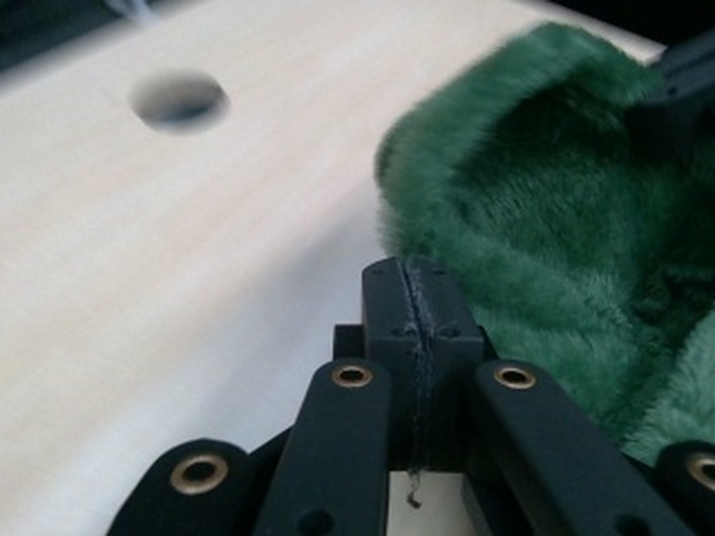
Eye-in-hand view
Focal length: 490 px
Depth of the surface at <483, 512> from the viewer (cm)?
6.7
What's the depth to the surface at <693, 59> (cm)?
13.1
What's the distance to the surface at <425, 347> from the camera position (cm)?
8.1
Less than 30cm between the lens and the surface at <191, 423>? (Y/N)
Y
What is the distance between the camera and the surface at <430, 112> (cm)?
13.1
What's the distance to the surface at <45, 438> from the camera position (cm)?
16.3
